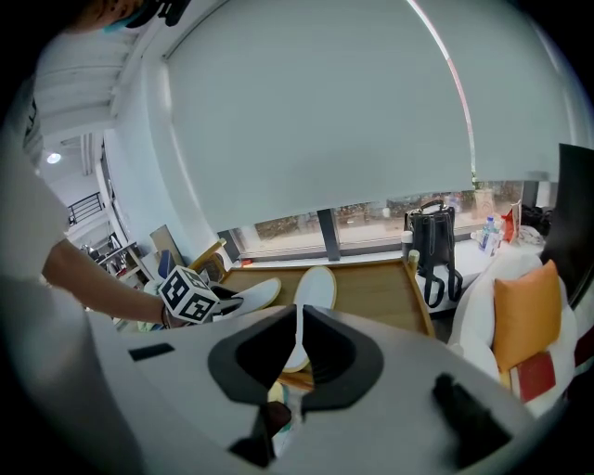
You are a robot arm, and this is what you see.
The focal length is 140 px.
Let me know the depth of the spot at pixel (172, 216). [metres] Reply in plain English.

The spot at pixel (172, 216) appears at a camera distance of 0.839 m.

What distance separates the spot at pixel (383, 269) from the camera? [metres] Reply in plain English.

The distance between the lens and the spot at pixel (383, 269) is 0.339 m.

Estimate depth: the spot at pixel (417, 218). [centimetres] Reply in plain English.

The spot at pixel (417, 218) is at a depth of 54.2 cm.

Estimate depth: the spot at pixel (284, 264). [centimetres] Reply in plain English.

Measured from the camera, the spot at pixel (284, 264) is 103.4 cm away.

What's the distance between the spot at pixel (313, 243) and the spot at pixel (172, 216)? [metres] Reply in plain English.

distance from the spot at pixel (313, 243) to the spot at pixel (172, 216) is roughly 1.115 m

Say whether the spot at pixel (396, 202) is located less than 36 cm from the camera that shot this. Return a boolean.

False

